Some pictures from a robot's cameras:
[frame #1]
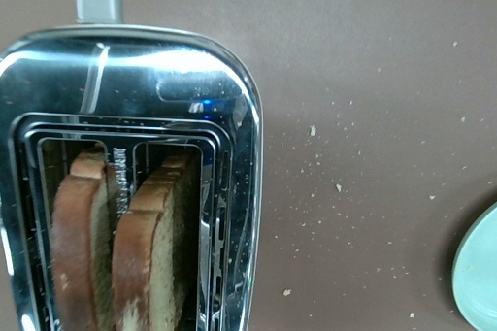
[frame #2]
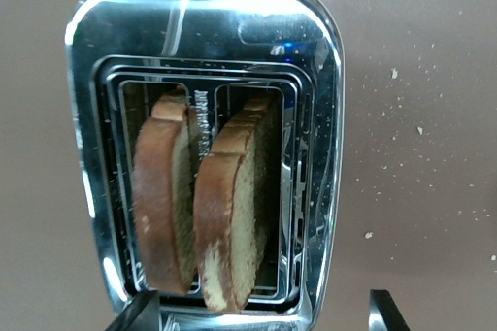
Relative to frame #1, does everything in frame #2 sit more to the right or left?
Right
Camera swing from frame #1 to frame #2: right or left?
Left
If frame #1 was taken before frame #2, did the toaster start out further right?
No
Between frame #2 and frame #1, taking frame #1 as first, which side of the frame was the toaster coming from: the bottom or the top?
The bottom
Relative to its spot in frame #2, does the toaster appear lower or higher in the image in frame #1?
Lower
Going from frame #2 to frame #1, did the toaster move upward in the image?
No
